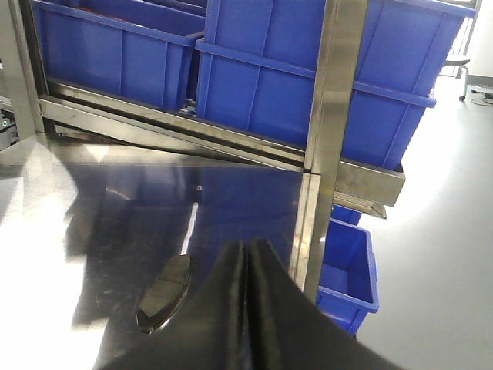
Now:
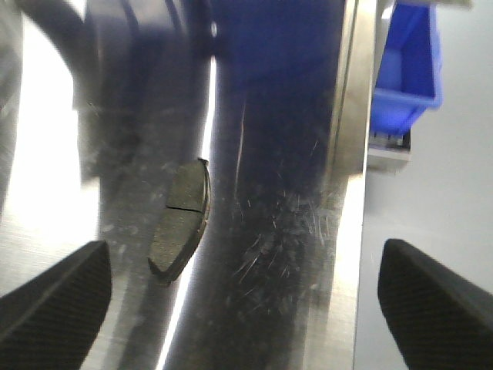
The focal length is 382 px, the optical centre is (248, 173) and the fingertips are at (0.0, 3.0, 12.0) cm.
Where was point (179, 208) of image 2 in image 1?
[169, 280]
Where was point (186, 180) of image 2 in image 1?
[176, 264]
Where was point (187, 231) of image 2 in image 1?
[172, 294]
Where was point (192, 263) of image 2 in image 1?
[170, 320]
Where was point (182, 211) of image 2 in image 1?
[170, 282]
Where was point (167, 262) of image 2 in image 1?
[153, 311]
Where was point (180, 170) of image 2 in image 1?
[173, 259]
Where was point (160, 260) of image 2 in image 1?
[148, 309]
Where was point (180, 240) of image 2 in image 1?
[166, 299]
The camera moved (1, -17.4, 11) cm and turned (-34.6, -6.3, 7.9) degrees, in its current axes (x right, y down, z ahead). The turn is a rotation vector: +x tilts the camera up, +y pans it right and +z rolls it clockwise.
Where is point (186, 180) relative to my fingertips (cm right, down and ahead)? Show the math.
Match in image 1: (176, 264)
Lens distortion: small
Without the rotation = (176, 264) rotated by (34.6, 6.3, -7.9) degrees = (215, 32)
Parallax in y = 32 - 180 = -148 px
Pixels from centre = 32 - 173 = -141 px
Depth = (focal length * move down - pixels from centre * move ahead) / parallax = (382 * (-17.4) - (-141) * 11) / (-148) = (-6646.8 - (-1551)) / (-148) = -5095.8 / (-148) = 34.4 cm
Right of the camera = (x - centre x) * depth / focal length = (186 - 248) * 34.4 / 382 = -5.6 cm
Down from the camera = (y - centre y) * depth / focal length = (180 - 173) * 34.4 / 382 = 0.6 cm
Offset = (right, down, depth) - fingertips = (-5.6, 0.6, 34.4) - (0.0, 3.0, 12.0) = (-5.6, -2.4, 22.4) cm
Would the fingertips close on that exact spot? no
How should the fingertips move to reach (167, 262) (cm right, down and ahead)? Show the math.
Match in image 1: (153, 311)
Lens distortion: small
Without the rotation = (153, 311) rotated by (34.6, 6.3, -7.9) degrees = (203, 81)
Parallax in y = 81 - 262 = -181 px
Pixels from centre = 81 - 173 = -92 px
Depth = (focal length * move down - pixels from centre * move ahead) / parallax = (382 * (-17.4) - (-92) * 11) / (-181) = (-6646.8 - (-1012)) / (-181) = -5634.8 / (-181) = 31.1 cm
Right of the camera = (x - centre x) * depth / focal length = (167 - 248) * 31.1 / 382 = -6.6 cm
Down from the camera = (y - centre y) * depth / focal length = (262 - 173) * 31.1 / 382 = 7.2 cm
Offset = (right, down, depth) - fingertips = (-6.6, 7.2, 31.1) - (0.0, 3.0, 12.0) = (-6.6, 4.2, 19.1) cm
Would the fingertips close on that exact spot? no
